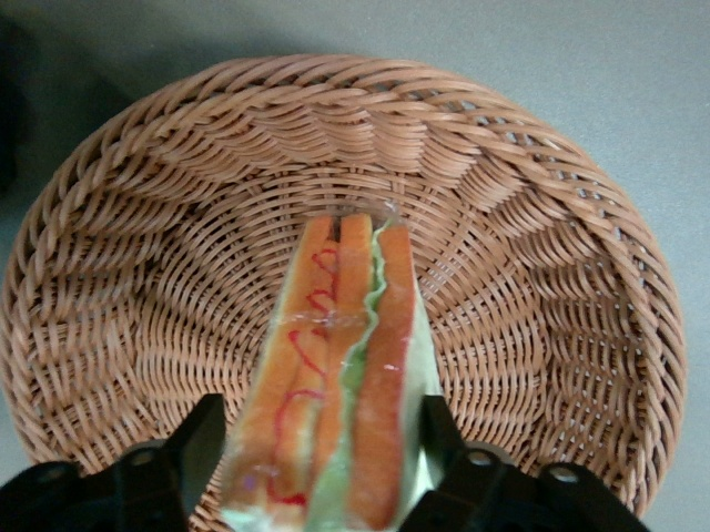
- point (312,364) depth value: 5.6in.
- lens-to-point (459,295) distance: 8.0in.
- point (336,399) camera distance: 5.3in.
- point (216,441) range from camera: 5.7in.
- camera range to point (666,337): 6.4in.
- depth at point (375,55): 7.4in.
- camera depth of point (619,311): 6.7in.
